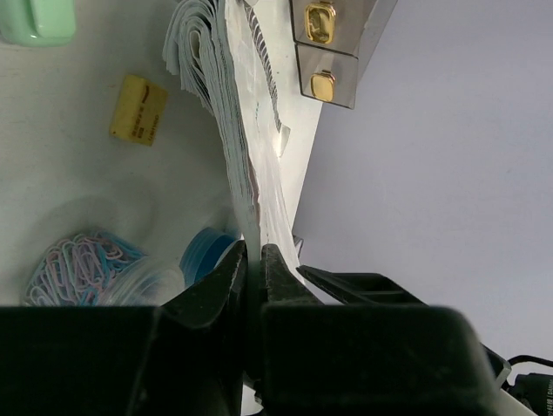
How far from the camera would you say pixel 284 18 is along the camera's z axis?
1.011ft

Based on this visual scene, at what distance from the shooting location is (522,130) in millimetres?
498

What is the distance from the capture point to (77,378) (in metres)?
0.029

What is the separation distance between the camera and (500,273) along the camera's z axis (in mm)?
581

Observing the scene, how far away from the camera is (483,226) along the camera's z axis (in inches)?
22.27

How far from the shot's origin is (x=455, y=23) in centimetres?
47.9

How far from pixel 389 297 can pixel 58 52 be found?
0.761 feet

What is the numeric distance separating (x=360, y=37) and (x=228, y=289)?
292 mm

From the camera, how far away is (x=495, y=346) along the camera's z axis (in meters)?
0.635

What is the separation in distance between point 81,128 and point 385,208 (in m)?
0.547

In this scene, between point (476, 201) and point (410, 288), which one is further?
point (410, 288)

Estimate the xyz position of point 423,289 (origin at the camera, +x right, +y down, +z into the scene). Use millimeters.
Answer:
(279, 154, 651)

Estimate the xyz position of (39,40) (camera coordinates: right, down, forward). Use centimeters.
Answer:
(-8.3, -5.8, 11.7)

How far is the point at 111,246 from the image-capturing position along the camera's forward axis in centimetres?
17.3

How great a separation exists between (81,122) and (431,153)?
528mm

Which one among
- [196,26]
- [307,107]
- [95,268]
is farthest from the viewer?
[307,107]

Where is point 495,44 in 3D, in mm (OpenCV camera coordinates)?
(301, -225, 472)

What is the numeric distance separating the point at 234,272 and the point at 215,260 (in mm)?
187

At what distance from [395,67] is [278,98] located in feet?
0.876

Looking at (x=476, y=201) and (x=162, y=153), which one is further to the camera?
(x=476, y=201)

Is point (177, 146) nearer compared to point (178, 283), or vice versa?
point (178, 283)

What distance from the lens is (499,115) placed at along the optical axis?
19.75 inches

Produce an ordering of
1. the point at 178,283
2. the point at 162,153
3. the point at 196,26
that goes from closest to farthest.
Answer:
the point at 196,26 → the point at 178,283 → the point at 162,153
